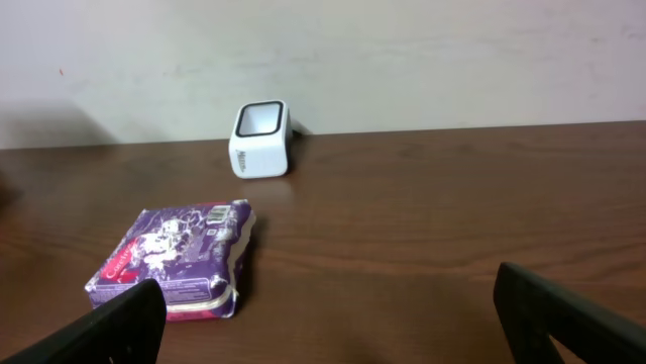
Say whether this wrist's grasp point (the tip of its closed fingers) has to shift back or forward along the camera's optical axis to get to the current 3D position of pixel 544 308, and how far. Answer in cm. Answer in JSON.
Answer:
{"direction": "back", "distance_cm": 2.1}

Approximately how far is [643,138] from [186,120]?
30.45 inches

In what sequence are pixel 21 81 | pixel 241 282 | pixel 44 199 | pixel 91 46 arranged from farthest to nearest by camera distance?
pixel 21 81 → pixel 91 46 → pixel 44 199 → pixel 241 282

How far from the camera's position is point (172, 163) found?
0.612 m

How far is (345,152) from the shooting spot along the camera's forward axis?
0.558 m

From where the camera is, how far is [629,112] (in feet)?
1.680

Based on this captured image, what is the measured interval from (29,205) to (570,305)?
71.7cm

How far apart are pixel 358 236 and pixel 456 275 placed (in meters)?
0.110

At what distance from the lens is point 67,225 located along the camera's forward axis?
470mm

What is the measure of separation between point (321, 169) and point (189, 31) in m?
0.346

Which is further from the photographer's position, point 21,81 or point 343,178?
point 21,81

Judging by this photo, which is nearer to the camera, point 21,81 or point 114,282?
point 114,282

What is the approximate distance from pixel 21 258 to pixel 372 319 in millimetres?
453

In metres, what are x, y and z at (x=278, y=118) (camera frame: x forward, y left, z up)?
(0.519, 0.066, 0.098)

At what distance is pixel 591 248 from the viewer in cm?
30.8

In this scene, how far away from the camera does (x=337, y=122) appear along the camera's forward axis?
2.021ft

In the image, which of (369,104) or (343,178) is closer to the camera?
(343,178)

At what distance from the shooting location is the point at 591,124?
52.4 centimetres

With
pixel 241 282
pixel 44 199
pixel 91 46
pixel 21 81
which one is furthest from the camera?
pixel 21 81

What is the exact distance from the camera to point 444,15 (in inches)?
19.38

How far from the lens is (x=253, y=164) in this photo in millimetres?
501

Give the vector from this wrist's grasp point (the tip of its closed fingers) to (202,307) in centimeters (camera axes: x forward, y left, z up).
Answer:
(18.3, 10.0, -7.3)

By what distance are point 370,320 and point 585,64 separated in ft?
1.670

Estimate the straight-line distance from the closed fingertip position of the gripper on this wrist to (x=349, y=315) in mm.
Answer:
208

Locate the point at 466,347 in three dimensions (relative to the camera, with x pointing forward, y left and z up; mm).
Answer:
(246, -111, -126)

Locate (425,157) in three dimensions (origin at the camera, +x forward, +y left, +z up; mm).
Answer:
(504, -162, 36)

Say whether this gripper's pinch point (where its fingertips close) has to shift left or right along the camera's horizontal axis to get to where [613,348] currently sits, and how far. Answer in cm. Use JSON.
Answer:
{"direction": "right", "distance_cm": 5.2}
